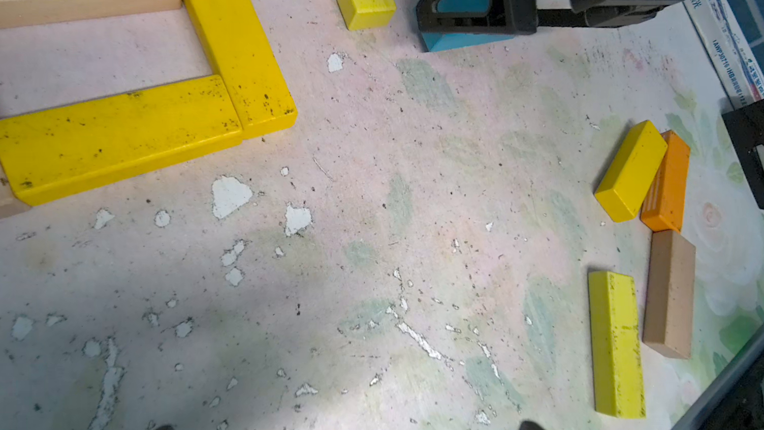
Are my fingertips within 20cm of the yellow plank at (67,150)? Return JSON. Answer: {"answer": true}
